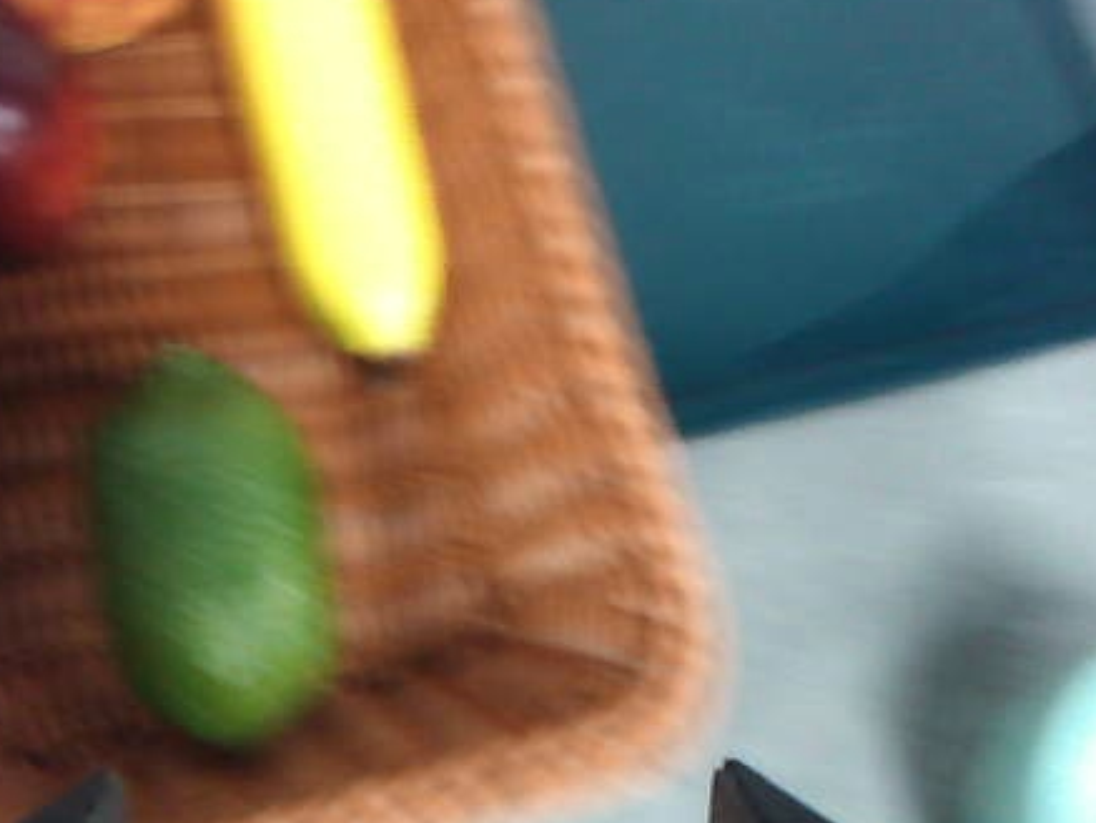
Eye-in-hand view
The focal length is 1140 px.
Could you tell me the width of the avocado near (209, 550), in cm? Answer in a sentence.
The avocado near (209, 550) measures 4.8 cm across.
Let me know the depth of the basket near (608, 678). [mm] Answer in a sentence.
From the viewpoint of this photo, the basket near (608, 678) is 257 mm away.
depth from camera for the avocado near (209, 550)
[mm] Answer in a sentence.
Measured from the camera, the avocado near (209, 550) is 231 mm away.
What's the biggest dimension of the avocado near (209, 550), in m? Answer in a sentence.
The object referred to as the avocado near (209, 550) is roughly 0.088 m long.
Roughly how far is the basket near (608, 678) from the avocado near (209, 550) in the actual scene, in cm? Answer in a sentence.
The 3D distance between the basket near (608, 678) and the avocado near (209, 550) comes to 9.4 cm.
